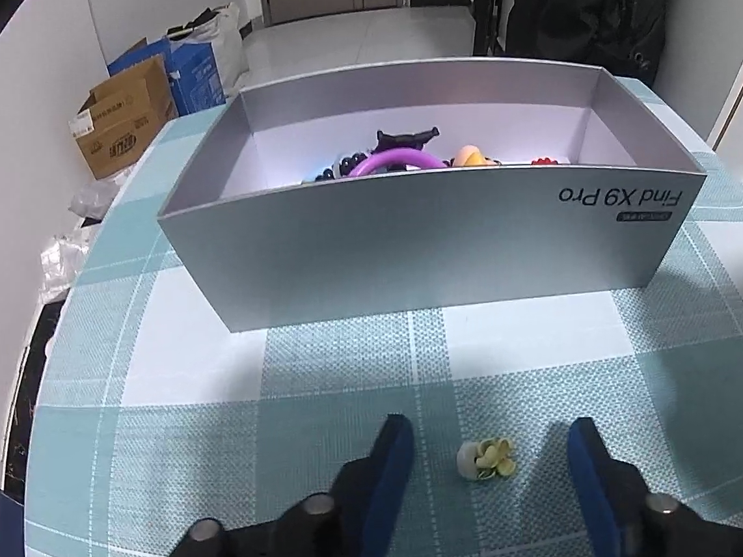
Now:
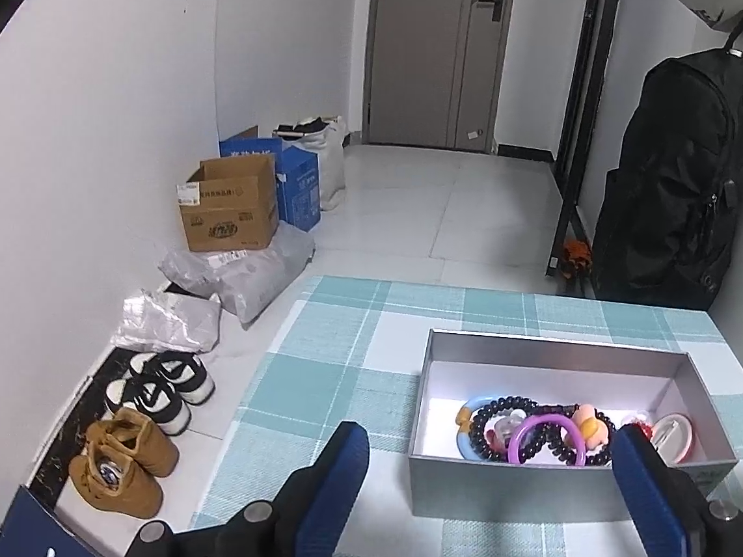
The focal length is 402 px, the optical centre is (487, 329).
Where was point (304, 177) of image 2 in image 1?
[200, 68]
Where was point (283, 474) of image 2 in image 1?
[105, 327]
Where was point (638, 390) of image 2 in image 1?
[546, 130]
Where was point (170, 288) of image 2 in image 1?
[84, 223]
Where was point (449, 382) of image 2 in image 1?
[281, 158]
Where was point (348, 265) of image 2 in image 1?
hidden
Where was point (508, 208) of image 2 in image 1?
[424, 51]
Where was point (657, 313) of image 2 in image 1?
hidden
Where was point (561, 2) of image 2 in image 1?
out of view
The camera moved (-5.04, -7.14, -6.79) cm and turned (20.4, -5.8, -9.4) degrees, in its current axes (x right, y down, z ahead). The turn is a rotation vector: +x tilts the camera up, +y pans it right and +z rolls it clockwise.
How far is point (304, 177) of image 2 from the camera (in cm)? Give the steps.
In image 1: (200, 68)
Lens distortion: too large to triangulate
Depth ≈ 117.8 cm
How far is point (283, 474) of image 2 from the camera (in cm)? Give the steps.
In image 1: (105, 327)
Lens distortion: too large to triangulate
Depth ≈ 21.3 cm
